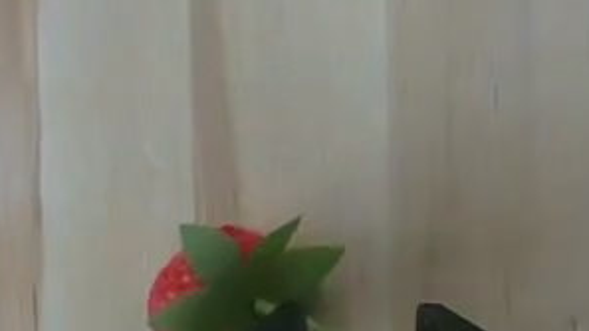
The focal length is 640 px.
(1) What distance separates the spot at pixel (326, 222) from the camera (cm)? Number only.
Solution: 17.4
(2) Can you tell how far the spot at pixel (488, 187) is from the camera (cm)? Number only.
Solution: 16.6
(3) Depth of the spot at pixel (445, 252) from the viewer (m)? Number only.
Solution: 0.168
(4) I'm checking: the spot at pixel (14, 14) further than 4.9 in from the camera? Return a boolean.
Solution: true
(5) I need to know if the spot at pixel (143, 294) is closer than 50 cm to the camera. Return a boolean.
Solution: true
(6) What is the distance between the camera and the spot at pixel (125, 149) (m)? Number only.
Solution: 0.187
